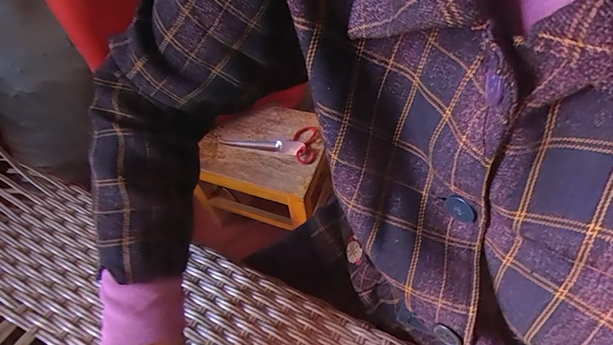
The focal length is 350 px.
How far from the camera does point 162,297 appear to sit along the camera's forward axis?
0.274 m

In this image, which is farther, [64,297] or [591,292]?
[64,297]

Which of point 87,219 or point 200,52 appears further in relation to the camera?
point 87,219

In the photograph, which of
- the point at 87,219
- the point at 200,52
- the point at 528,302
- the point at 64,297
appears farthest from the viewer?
the point at 87,219

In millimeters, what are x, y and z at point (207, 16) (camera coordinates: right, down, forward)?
(-68, -107, 240)

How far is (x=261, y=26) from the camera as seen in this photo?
0.246 m

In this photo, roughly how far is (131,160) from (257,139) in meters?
0.420

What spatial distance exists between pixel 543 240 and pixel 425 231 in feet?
0.218

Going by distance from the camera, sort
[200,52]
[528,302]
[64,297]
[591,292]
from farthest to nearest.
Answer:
[64,297] > [200,52] > [528,302] > [591,292]

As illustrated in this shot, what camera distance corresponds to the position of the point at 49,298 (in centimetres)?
38.9

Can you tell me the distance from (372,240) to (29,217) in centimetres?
46.9

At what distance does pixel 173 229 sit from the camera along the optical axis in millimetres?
299

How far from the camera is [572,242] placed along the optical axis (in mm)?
169

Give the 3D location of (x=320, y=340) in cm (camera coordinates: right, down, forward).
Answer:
(1.4, 17.1, 35.4)

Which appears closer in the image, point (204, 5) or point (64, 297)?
point (204, 5)

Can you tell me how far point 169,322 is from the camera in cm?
27.5

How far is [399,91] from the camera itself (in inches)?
8.46

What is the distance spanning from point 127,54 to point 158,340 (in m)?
0.220

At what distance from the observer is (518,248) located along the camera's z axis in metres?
0.204

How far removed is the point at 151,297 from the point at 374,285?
0.701 feet

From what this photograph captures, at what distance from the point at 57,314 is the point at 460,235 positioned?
415mm

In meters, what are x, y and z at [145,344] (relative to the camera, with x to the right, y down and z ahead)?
(-0.121, 0.129, 0.262)

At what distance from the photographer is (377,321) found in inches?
15.15
